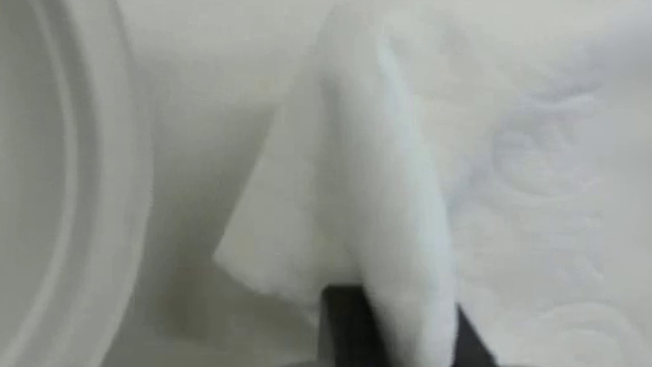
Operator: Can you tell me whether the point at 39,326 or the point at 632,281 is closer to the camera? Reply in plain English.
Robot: The point at 39,326 is the nearer one.
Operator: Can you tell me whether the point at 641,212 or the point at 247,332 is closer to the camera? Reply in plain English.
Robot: The point at 641,212 is the nearer one.
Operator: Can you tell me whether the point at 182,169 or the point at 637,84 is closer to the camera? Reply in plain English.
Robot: The point at 637,84 is the nearer one.
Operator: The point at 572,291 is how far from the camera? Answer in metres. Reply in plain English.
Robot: Estimated at 0.181m.
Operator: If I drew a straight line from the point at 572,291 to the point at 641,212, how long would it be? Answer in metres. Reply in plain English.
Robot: ~0.019m
